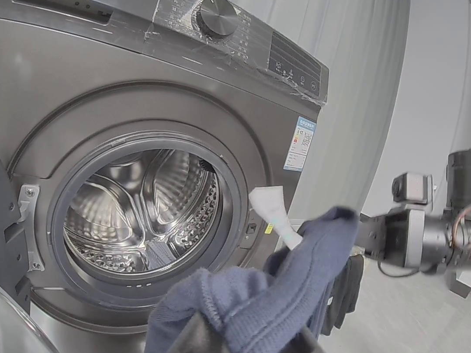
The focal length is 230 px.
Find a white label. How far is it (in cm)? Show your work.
Pixel: (303, 134)
Edge pixels: (292, 170), (307, 119)
Span in the image = sqrt((307 - 292)**2 + (170 - 119)**2) = 53 px
True span ~ 11.3 cm
Distance from the camera = focal length * true span / span in the image = 230 * 11.3 / 53 = 49.0 cm
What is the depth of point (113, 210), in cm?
56.7
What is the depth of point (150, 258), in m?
0.58
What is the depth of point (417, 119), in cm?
195.1
